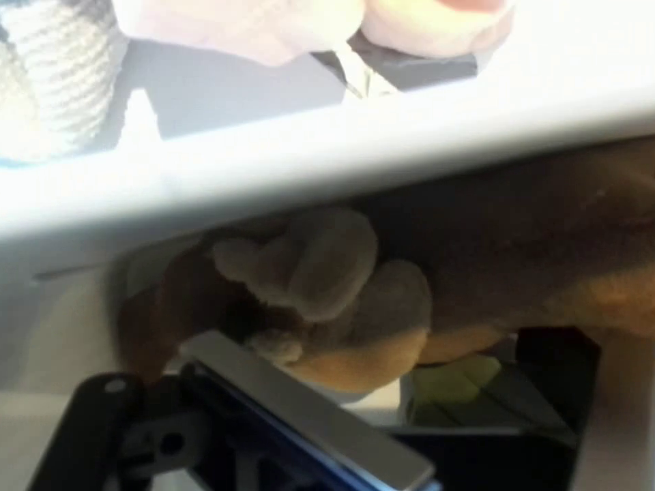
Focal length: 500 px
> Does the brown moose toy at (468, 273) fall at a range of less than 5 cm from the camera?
No.
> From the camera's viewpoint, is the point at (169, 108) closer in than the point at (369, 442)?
No.
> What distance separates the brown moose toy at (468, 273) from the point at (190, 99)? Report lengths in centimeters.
Approx. 12.1 cm.
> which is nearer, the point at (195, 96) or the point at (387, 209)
The point at (387, 209).
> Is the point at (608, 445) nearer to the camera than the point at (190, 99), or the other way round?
The point at (608, 445).
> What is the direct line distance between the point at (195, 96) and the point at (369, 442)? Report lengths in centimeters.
Approx. 14.8 cm.
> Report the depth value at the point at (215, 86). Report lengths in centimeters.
Approx. 18.6 cm.
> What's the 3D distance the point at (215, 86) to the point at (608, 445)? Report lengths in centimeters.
Approx. 16.3 cm.
